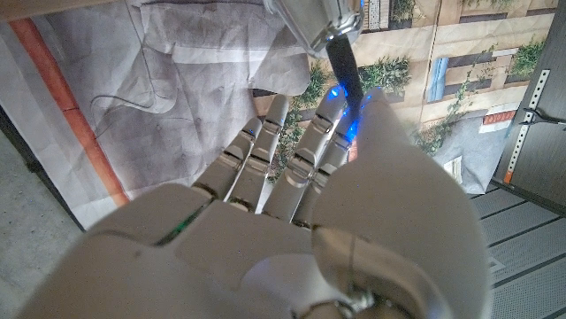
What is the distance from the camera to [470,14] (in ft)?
1.872

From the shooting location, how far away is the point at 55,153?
19.80 inches

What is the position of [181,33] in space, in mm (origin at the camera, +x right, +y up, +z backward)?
(-245, 288, -463)

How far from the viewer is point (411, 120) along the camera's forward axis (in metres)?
0.653

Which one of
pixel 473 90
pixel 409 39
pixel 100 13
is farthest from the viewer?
pixel 473 90

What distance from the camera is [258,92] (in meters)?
0.560

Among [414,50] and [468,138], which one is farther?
[468,138]

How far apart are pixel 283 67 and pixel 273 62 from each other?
0.030 metres

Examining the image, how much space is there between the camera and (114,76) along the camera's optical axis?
18.62 inches

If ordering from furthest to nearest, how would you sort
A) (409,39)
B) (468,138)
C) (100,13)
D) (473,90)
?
(468,138) → (473,90) → (409,39) → (100,13)

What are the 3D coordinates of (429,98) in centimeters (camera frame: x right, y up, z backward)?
(46.1, 20.1, -63.9)

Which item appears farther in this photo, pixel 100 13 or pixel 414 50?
pixel 414 50

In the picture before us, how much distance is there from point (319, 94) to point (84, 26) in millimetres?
554

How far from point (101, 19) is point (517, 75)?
124.4 cm

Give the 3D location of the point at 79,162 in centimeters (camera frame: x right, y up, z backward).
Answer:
(-54.7, 0.9, -52.2)

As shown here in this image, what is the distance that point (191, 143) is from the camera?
560 mm

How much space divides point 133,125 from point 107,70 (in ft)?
0.402

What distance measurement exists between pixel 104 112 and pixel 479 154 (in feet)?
4.234

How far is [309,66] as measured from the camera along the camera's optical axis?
52.6 centimetres

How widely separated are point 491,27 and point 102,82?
43.05 inches

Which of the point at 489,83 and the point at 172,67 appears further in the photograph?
the point at 489,83

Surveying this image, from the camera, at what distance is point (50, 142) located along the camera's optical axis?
0.492m

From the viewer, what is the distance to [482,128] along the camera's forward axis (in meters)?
0.759
